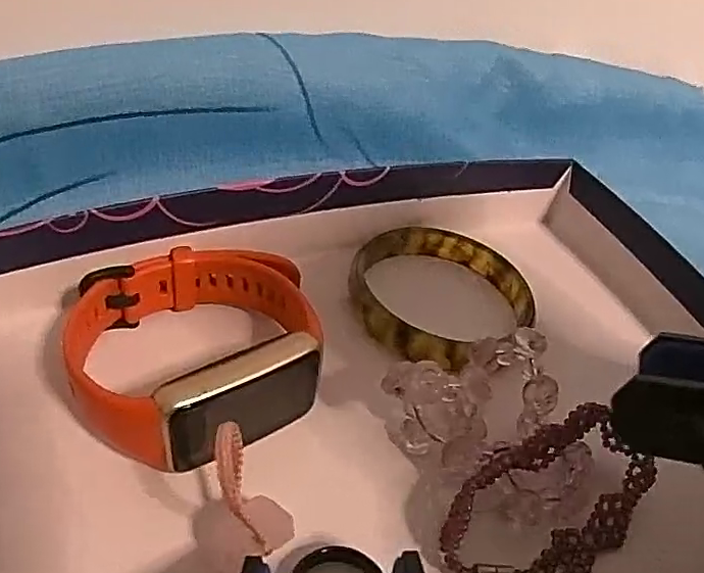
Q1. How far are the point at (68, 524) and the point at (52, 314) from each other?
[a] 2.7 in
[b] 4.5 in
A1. a

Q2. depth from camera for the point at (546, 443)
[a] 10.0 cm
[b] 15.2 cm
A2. b

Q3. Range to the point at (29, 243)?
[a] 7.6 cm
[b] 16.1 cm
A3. b

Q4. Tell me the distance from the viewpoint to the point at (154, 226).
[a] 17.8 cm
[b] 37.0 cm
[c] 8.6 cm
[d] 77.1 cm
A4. a

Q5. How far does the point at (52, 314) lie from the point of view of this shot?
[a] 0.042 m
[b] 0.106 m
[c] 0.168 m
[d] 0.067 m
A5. c

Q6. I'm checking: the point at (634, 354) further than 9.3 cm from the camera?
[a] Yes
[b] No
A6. a

